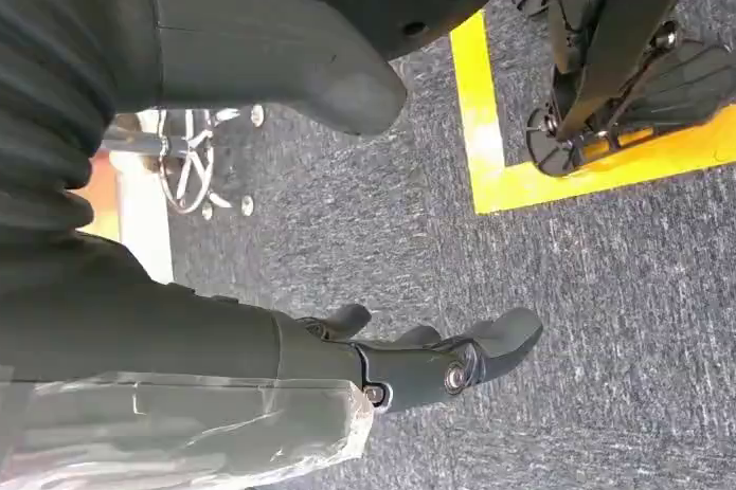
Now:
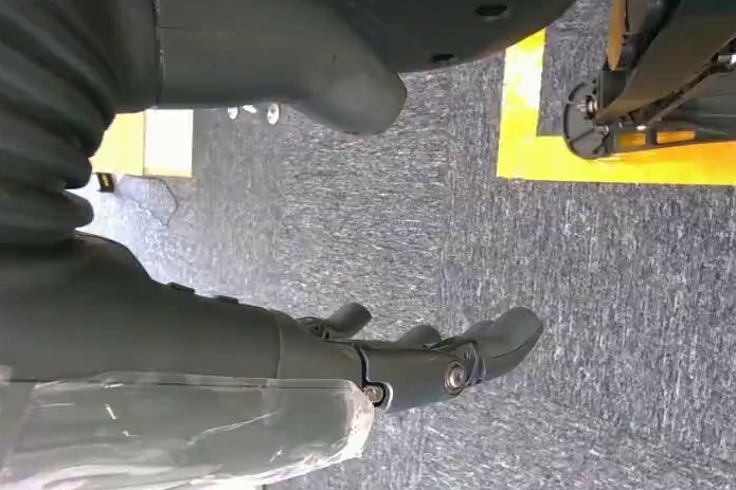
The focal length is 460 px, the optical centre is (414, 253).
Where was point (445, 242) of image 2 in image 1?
[439, 290]
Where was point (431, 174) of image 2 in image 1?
[412, 226]
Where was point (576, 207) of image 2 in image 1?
[560, 225]
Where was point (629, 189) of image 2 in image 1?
[606, 196]
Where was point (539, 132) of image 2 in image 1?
[507, 164]
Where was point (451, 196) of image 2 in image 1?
[436, 243]
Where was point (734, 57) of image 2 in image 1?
[671, 38]
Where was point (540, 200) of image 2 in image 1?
[523, 226]
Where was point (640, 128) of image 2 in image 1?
[600, 134]
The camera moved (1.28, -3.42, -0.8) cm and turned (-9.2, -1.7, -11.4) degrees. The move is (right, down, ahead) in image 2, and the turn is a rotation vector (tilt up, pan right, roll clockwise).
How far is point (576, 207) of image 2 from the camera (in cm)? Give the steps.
Same point in image 1: (560, 225)
Lens distortion: small
Corrected for the turn = (560, 225) rotated by (9.2, 1.7, 11.4) degrees = (588, 181)
Disparity in y = 181 - 207 = -26 px
Pixels from centre = 181 - 253 = -72 px
Depth = (focal length × move down - pixels from centre × move ahead) / disparity = (460 × (-3.42) - (-72) × (-0.8)) / (-26) = (-1573.2 - 57.6) / (-26) = -1630.8 / (-26) = 62.7 cm
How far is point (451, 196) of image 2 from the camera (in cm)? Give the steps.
Same point in image 1: (436, 243)
Lens distortion: small
Corrected for the turn = (436, 243) rotated by (9.2, 1.7, 11.4) degrees = (459, 175)
Disparity in y = 175 - 196 = -21 px
Pixels from centre = 175 - 253 = -78 px
Depth = (focal length × move down - pixels from centre × move ahead) / disparity = (460 × (-3.42) - (-78) × (-0.8)) / (-21) = (-1573.2 - 62.4) / (-21) = -1635.6 / (-21) = 77.9 cm
